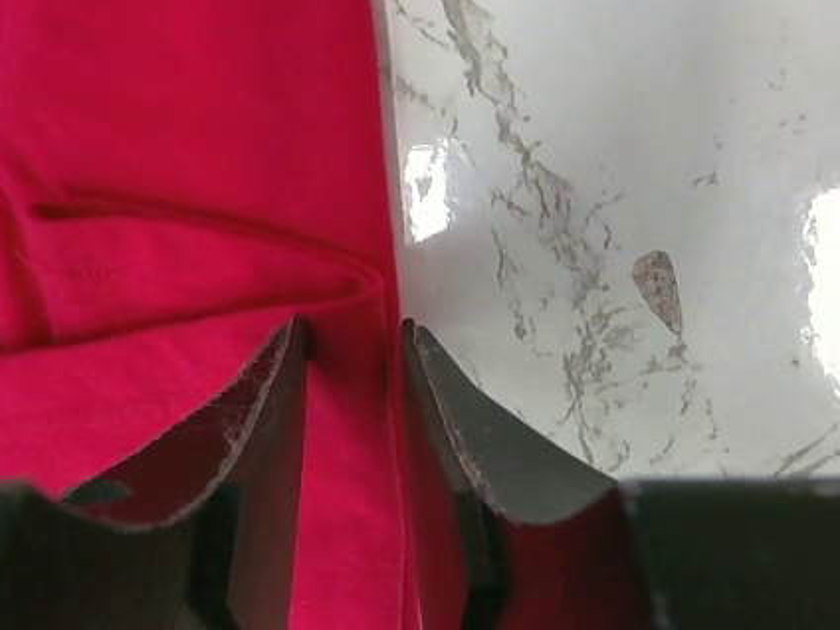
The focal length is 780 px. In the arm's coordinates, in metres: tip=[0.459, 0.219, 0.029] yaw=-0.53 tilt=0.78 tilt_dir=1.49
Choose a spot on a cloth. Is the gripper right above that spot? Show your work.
Cloth: at (58, 113)
Where the gripper would land: (360, 337)
Offset right in the picture ~ -0.067 m
Offset up in the picture ~ 0.043 m
Picture right, in the arm's axes = (cos(yaw), sin(yaw)) = (cos(-0.53), sin(-0.53)) = (0.863, -0.506)
Picture up, in the arm's axes = (-sin(yaw), cos(yaw)) = (0.506, 0.863)
Move = offset right * picture right + offset up * picture up = -0.067 * (0.863, -0.506) + 0.043 * (0.506, 0.863) = (-0.036, 0.071) m
New position = tip + move = (0.459, 0.219) + (-0.036, 0.071) = (0.423, 0.290) m
Length of the move = sqrt((-0.036)**2 + 0.071**2) = 0.080 m
Lined up (within 0.02 m)? 0.080 >= 0.02, so no
